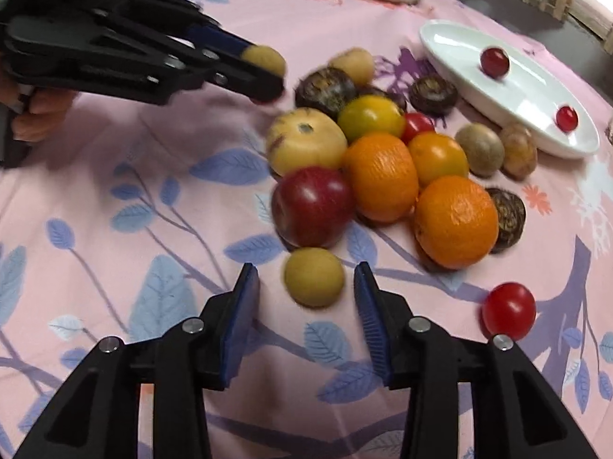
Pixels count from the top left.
Q1. camera frame: the location of the small yellow-green round fruit seen at column 314, row 273 relative to the smaller tan fruit seen at column 358, row 63, as left/right, up/down, forward/back distances? Answer in m. Positive means right and up and forward.
A1. (-0.037, -0.134, -0.088)

Q2. If the large orange seen at column 454, row 214 is the reference, is the smaller tan fruit seen at column 358, row 63 farther from the camera or closer?
A2. farther

Q3. In the picture, is the cherry tomato seen at column 493, row 61 further left or further right than the smaller tan fruit seen at column 358, row 63?
A3. right

